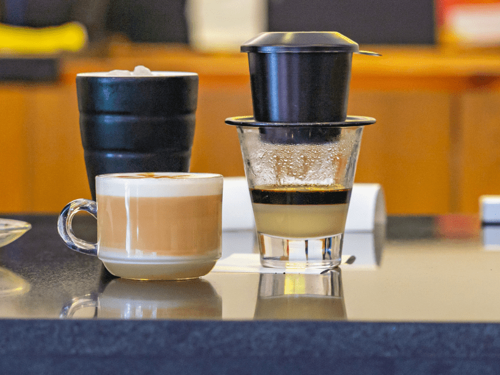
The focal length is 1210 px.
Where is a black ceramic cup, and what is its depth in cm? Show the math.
Position in the image: (136, 122)
Endpoints: (81, 132), (194, 112)
Apparent span = √((194 - 81)² + (132 - 112)²) = 115 px
Real span ≈ 8.4 cm
Depth = focal length · real span / apparent span = 1210 · 8.4 / 115 = 88.4 cm
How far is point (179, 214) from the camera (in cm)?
76.0
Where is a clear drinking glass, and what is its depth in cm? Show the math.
Position in the image: (300, 187)
Endpoints: (300, 124), (300, 268)
Apparent span = 268 - 124 = 144 px
Real span ≈ 9.6 cm
Depth = focal length · real span / apparent span = 1210 · 9.6 / 144 = 80.7 cm
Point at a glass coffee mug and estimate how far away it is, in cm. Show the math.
Position in the image: (152, 224)
Endpoints: (58, 225), (220, 223)
Apparent span = √((220 - 58)² + (225 - 223)²) = 162 px
Real span ≈ 10.2 cm
Depth = focal length · real span / apparent span = 1210 · 10.2 / 162 = 76.2 cm
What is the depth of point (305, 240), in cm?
80.9
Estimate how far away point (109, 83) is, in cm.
87.8
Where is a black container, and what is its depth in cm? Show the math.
Position in the image: (300, 81)
Endpoints: (291, 142), (306, 32)
Apparent span = √((306 - 291)² + (142 - 32)²) = 111 px
Real span ≈ 7.5 cm
Depth = focal length · real span / apparent span = 1210 · 7.5 / 111 = 81.8 cm
